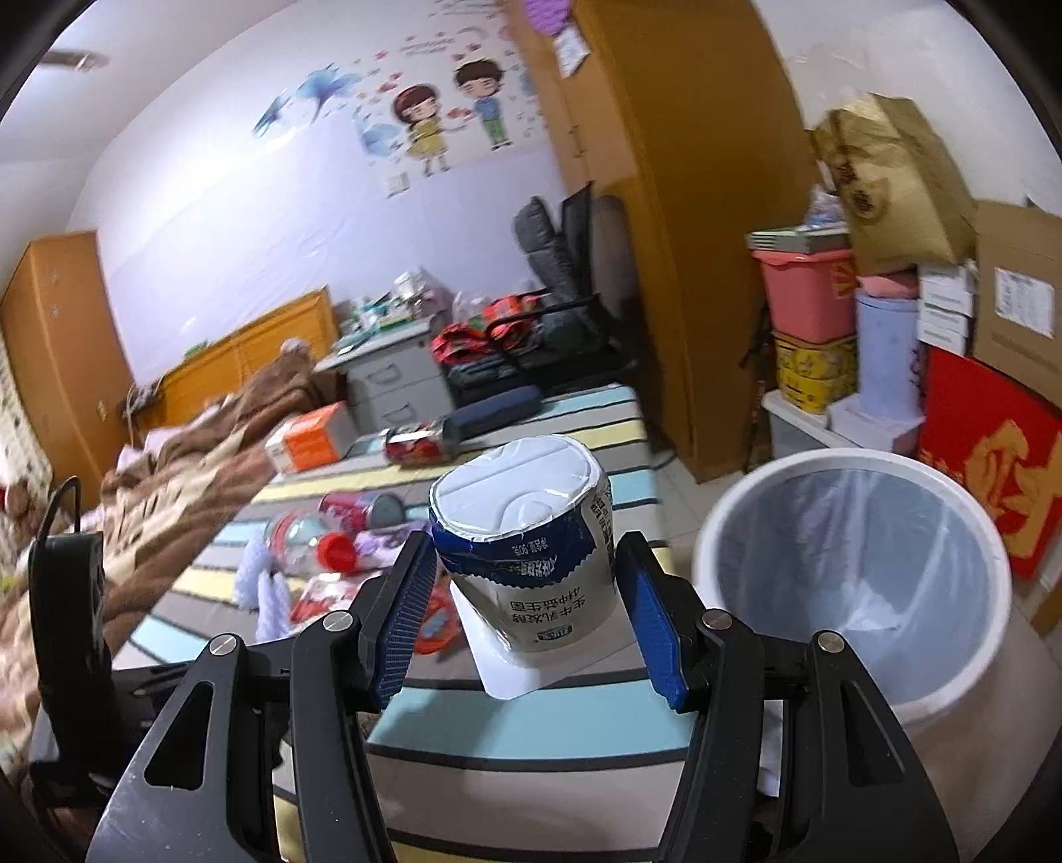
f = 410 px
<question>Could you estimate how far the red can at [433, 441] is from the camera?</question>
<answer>0.455 m</answer>
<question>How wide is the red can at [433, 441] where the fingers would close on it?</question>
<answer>0.048 m</answer>
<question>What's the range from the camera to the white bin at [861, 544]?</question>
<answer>0.262 m</answer>
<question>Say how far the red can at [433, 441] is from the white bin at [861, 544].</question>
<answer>0.456 m</answer>
